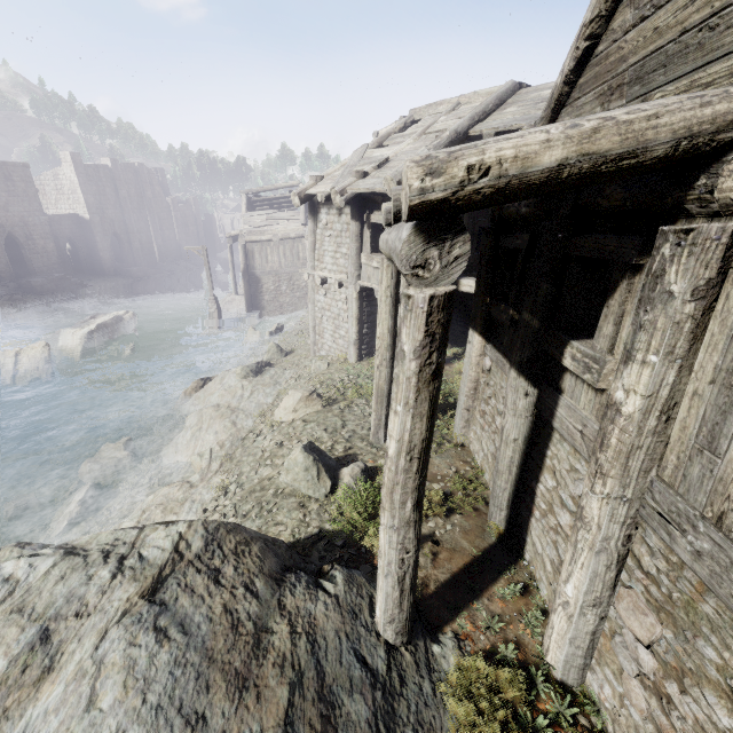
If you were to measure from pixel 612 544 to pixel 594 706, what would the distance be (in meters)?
1.88

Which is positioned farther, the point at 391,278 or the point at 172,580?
the point at 391,278

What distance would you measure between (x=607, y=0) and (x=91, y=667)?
24.7ft

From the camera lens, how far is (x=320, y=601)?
414 centimetres

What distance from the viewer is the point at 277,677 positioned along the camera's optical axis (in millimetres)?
3289

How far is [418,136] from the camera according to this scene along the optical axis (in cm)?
1225

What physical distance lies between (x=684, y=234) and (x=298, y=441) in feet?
26.0

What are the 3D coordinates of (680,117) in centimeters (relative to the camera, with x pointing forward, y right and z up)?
(242, 207, 164)

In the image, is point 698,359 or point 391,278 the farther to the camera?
point 391,278

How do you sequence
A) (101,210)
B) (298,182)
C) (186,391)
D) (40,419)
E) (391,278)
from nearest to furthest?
(391,278) → (186,391) → (40,419) → (298,182) → (101,210)

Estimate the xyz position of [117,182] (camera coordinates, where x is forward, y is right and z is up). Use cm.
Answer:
(4362, -2965, 2188)

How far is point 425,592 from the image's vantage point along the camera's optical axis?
5.08m

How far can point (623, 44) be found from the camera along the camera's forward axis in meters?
3.61

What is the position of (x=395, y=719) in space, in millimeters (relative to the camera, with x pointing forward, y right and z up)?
(3486, 278, -3361)

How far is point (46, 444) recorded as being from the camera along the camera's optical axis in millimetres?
13008

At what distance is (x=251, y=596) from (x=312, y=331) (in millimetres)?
12255

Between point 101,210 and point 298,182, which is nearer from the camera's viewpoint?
point 298,182

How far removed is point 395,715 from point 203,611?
6.90 feet

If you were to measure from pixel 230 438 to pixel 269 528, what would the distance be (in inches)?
179

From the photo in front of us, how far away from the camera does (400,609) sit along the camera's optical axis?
3930 millimetres

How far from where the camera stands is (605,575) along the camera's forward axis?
351 centimetres

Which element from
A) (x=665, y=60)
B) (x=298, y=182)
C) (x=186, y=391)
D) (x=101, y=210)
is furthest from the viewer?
(x=101, y=210)

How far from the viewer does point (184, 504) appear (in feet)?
26.9
